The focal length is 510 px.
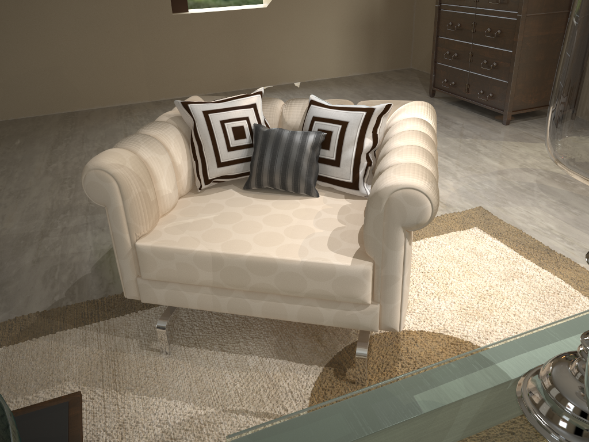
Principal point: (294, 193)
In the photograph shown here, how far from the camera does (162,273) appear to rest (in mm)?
1268

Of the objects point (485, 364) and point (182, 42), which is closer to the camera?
point (182, 42)

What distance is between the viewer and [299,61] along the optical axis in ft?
13.7

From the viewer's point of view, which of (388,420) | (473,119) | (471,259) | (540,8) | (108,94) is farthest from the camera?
(388,420)

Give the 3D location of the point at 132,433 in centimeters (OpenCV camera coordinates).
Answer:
(-36, 54, 115)

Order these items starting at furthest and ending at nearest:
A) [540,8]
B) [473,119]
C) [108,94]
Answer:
1. [108,94]
2. [473,119]
3. [540,8]

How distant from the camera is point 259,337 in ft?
4.62

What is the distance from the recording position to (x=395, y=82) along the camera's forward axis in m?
4.14

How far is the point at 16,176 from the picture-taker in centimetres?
260

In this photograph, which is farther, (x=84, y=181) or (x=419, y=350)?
(x=419, y=350)

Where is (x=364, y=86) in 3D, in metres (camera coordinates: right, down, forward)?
(0.56, -0.85, 4.04)

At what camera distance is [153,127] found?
142cm

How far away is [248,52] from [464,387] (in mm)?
3063

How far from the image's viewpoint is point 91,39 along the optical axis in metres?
3.56

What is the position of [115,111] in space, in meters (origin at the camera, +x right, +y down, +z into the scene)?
(-1.28, -0.58, 3.64)

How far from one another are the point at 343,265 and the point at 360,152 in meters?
0.38

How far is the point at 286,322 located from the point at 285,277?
32 cm

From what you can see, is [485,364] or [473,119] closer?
[473,119]

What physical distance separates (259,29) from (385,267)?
127 inches

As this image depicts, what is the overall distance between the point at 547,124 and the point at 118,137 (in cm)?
285

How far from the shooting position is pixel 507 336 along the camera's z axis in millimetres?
1376

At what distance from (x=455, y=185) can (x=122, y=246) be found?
5.08ft

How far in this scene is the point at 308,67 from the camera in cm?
423
